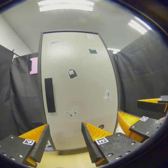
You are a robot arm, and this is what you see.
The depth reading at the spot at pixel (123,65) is 119.1 cm.
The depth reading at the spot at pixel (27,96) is 85.3 cm.
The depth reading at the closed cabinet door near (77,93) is 33.5 cm.
